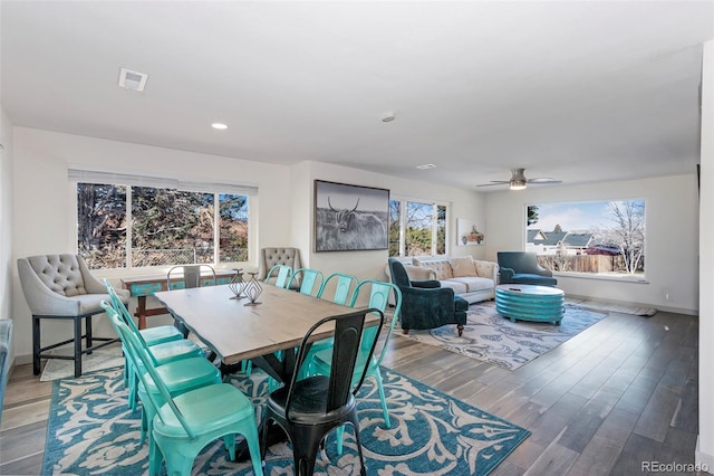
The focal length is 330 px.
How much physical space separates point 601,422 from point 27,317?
5.36 meters

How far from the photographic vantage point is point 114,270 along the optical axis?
13.3 ft

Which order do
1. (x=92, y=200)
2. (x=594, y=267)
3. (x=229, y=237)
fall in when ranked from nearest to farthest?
(x=92, y=200) < (x=229, y=237) < (x=594, y=267)

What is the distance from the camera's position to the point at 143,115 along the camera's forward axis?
10.1 feet

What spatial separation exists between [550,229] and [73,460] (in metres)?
8.49

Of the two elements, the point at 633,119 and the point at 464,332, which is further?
the point at 464,332

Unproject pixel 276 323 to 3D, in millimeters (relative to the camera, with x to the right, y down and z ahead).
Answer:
(-508, 536, 2061)

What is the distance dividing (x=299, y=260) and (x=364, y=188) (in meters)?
1.65

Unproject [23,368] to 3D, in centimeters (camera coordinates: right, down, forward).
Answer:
(-332, 130, 327)

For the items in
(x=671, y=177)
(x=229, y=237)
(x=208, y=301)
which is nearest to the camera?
(x=208, y=301)

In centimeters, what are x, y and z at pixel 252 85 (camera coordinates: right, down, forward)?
(-78, -114, 245)

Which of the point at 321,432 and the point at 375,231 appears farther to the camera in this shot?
the point at 375,231

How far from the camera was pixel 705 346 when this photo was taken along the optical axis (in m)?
1.88

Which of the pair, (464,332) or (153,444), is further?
(464,332)

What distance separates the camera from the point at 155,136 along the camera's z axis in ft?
12.3

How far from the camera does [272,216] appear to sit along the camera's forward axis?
527cm

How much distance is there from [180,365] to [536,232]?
790 centimetres

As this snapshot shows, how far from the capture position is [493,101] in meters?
2.69

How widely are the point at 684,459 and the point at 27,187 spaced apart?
5960mm

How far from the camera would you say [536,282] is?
6.26 m

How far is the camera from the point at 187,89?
2.53m

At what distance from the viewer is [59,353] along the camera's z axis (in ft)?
11.6

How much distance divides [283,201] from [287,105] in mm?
2684
